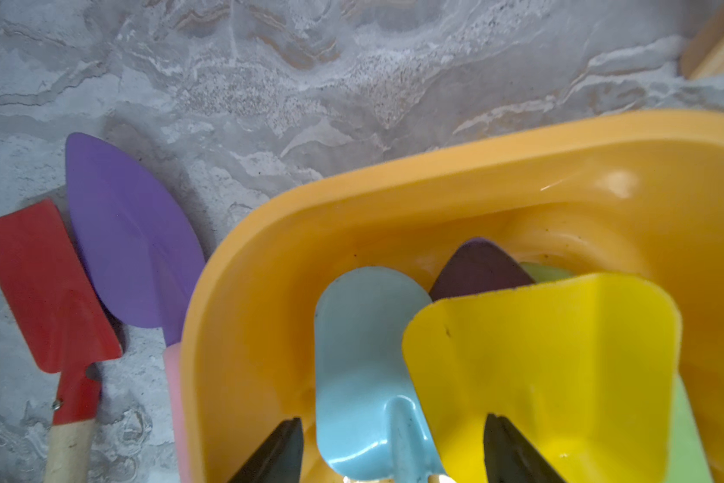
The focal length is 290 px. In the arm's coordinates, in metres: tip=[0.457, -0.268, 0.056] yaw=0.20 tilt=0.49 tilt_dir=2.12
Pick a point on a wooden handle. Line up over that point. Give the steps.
Wooden handle: pixel (69, 450)
Where the gripper would land: (409, 378)
Offset right in the picture ≈ -0.184 m
Offset up in the picture ≈ -0.042 m
Picture right, in the arm's axes = (cos(yaw), sin(yaw)) = (cos(0.20), sin(0.20)) = (0.980, 0.199)
Picture up, in the arm's axes = (-sin(yaw), cos(yaw)) = (-0.199, 0.980)
Move = offset right × picture right + offset up × picture up = -0.184 × (0.980, 0.199) + (-0.042) × (-0.199, 0.980) = (-0.172, -0.078) m
New position = tip + move = (0.457, -0.268) + (-0.172, -0.078) = (0.285, -0.346) m
Length of the move = √((-0.172)² + (-0.078)²) = 0.189 m
Lined up before moving (within 0.02 m)? 0.189 ≥ 0.02, so no
